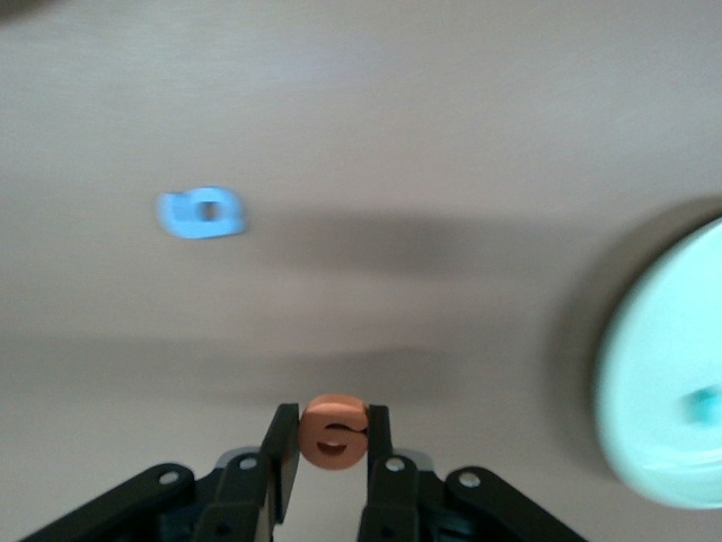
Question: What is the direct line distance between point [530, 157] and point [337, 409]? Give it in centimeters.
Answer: 16.4 cm

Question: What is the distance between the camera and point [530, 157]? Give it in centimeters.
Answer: 22.7 cm

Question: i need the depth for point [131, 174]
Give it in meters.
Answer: 0.206 m

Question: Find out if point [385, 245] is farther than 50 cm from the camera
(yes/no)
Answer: No

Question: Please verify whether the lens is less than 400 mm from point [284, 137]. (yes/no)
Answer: Yes

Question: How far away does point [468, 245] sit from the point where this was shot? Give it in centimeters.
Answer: 23.6 cm

